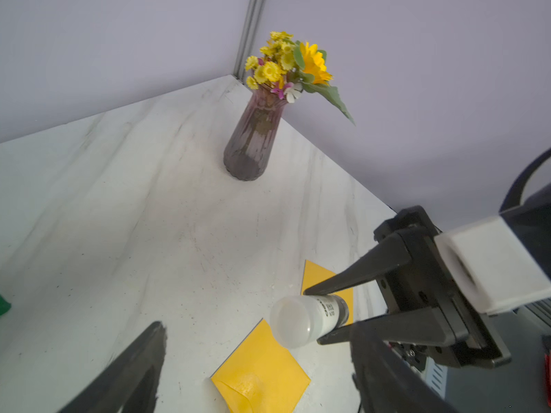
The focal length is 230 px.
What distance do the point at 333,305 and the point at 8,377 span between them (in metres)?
0.37

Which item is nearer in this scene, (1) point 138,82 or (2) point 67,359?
(2) point 67,359

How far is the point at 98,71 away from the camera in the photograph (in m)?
0.44

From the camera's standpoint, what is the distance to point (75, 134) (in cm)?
42.9

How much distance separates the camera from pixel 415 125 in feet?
2.02

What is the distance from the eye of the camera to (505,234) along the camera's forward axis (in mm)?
98

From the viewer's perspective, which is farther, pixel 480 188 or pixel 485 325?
pixel 480 188

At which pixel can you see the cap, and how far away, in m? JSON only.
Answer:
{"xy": [291, 322], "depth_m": 0.134}

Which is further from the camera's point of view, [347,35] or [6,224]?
[347,35]

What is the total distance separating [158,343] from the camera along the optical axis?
86mm

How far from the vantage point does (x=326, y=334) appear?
6.57 inches

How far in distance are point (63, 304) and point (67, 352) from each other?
0.06m

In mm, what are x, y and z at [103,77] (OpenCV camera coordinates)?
(-361, -254, 459)

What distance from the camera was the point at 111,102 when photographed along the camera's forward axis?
50.2 centimetres

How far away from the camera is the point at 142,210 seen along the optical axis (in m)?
0.40

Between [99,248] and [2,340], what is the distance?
13.5 centimetres

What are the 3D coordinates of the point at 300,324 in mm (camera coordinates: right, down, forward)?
(14, 62, 132)

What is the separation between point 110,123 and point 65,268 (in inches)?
11.98
